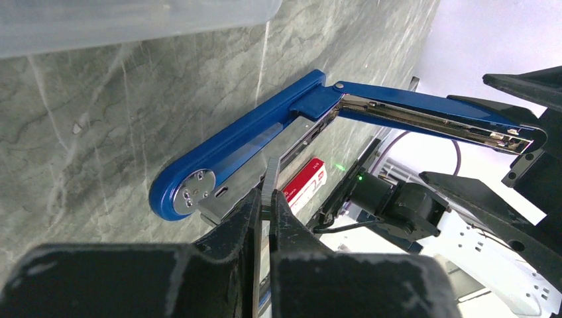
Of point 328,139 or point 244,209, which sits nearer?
point 244,209

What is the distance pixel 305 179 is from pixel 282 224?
0.625 ft

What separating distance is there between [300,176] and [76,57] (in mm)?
220

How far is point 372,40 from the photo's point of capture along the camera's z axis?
0.28 meters

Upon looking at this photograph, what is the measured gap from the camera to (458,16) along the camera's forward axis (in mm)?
484

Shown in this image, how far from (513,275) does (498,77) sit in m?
0.38

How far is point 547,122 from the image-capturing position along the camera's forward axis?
8.37 inches

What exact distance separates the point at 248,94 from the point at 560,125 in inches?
8.94

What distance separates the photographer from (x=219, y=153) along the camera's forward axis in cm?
15.7

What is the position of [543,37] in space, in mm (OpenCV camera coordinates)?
(411, -193, 443)

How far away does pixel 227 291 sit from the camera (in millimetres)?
51

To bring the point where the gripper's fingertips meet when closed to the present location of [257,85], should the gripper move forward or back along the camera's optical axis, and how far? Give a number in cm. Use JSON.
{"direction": "forward", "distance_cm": 2.0}

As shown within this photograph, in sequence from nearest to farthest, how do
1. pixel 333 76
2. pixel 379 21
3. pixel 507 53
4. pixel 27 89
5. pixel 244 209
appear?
pixel 27 89, pixel 244 209, pixel 333 76, pixel 379 21, pixel 507 53

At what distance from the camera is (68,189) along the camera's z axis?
4.18 inches

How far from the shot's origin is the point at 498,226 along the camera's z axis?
208 mm

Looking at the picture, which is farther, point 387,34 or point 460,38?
point 460,38

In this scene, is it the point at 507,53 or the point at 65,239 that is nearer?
the point at 65,239

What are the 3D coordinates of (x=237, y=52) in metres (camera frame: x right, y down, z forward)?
(-0.021, -0.054, 0.143)

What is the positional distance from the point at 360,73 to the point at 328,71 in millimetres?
81

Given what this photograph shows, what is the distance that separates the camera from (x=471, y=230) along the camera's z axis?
0.44 metres

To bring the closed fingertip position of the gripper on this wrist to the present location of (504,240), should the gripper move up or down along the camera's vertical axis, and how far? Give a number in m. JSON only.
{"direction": "down", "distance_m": 0.041}

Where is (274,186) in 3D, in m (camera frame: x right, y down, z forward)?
(-0.003, 0.013, 0.147)

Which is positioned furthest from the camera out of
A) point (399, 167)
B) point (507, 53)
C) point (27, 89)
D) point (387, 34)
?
point (399, 167)

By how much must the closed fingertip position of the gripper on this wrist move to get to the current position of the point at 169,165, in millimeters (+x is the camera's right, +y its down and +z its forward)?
(-49, -15, -7)

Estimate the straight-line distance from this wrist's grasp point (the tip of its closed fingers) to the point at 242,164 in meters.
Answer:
0.03

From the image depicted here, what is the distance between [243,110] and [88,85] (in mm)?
87

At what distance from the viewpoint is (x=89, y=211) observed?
0.386ft
